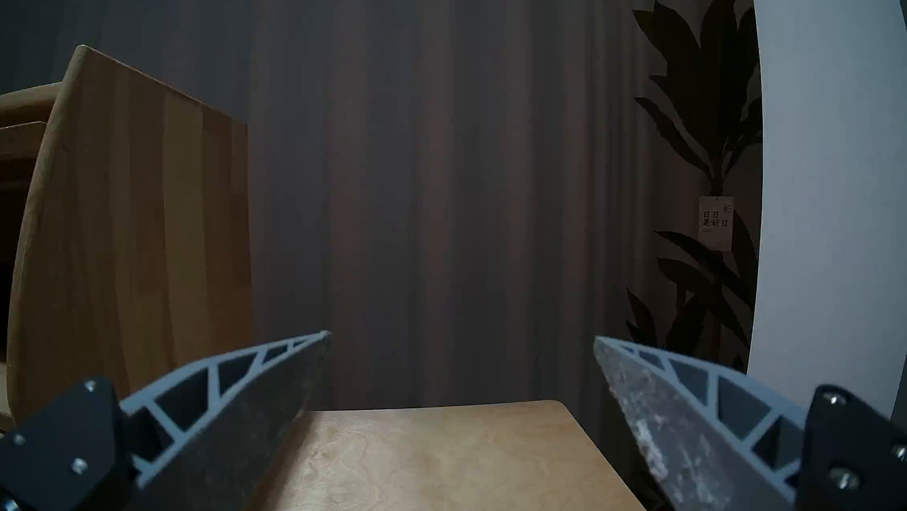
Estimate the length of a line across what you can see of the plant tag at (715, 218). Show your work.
True span ≈ 12.3 cm
Endpoints: (714, 250), (716, 197)
Apparent span = √((716 - 714)² + (250 - 197)²) = 53 px
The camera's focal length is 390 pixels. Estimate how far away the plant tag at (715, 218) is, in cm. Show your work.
Depth = focal length · true span / apparent span = 390 · 12.3 / 53 = 90.5 cm
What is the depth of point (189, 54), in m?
0.95
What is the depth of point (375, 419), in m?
0.50
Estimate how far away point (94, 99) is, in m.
0.22
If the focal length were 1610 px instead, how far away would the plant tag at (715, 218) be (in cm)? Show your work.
Depth = focal length · true span / apparent span = 1610 · 12.3 / 53 = 373.6 cm
